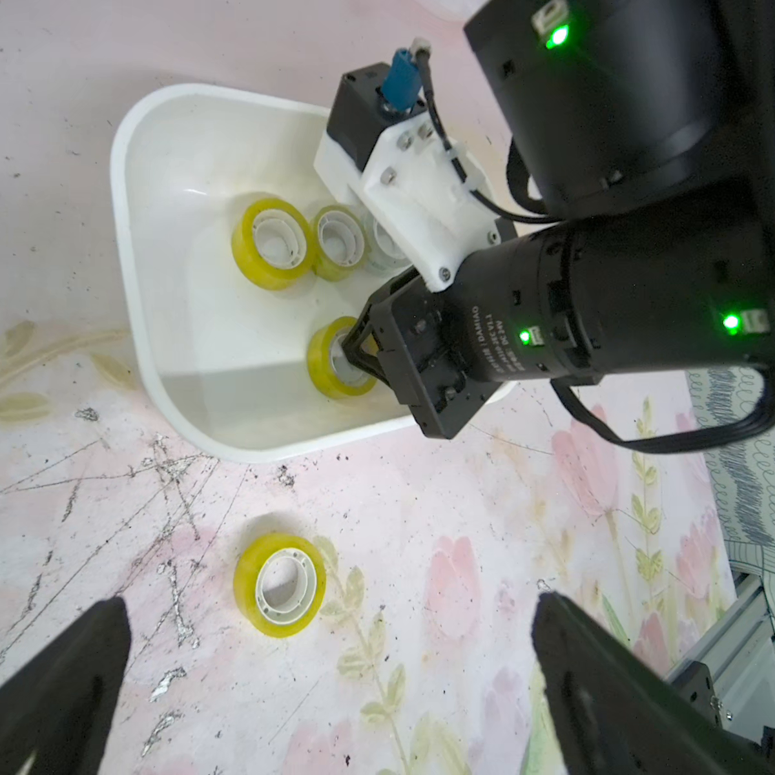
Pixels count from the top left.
**Question:** how far till the fingertips are even with the yellow tape roll at (281, 611)
Report lengths in inches. Just the number.
**Answer:** 3.7

**Question:** In which direction and by how much should the end effector translate sideways to align with the yellow tape roll at (281, 611), in inches?
**Answer:** left by 1.1

